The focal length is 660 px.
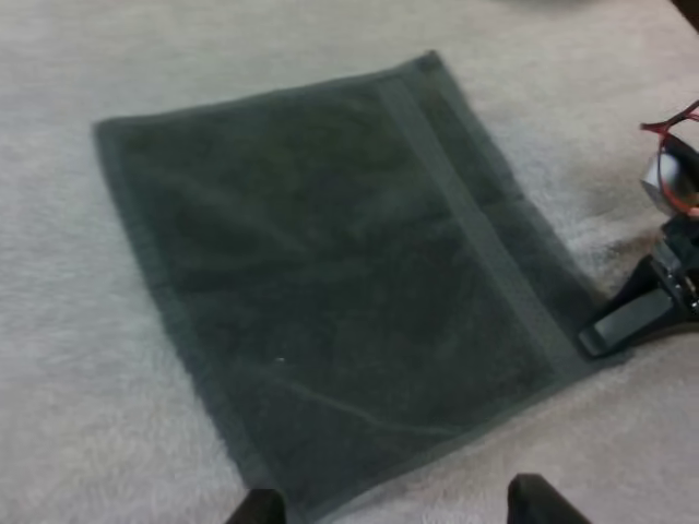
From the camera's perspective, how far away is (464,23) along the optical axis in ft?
1.804

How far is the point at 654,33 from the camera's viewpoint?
603 millimetres

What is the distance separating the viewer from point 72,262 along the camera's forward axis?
1.162 ft

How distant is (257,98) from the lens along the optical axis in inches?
18.29

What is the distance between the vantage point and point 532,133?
51.3 centimetres

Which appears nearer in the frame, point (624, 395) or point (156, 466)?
point (156, 466)

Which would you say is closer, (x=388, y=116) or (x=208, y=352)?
(x=208, y=352)

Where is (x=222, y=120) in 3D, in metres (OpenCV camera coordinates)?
(-0.095, -0.103, 0.448)

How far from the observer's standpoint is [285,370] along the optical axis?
0.363 m

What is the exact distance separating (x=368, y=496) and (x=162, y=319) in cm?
14.3

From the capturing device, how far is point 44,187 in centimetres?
37.5

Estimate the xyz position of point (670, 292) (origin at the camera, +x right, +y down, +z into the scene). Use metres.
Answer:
(0.186, 0.011, 0.407)

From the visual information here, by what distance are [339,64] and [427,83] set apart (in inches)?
2.72

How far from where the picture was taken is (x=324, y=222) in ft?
1.392

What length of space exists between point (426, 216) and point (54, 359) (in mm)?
239

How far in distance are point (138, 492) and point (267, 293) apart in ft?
0.410

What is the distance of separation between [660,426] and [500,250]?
0.150 m

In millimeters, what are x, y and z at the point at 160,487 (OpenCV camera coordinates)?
(-97, 102, 319)

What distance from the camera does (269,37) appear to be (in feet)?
1.613

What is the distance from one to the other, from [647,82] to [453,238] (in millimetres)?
264

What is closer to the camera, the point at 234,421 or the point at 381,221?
the point at 234,421
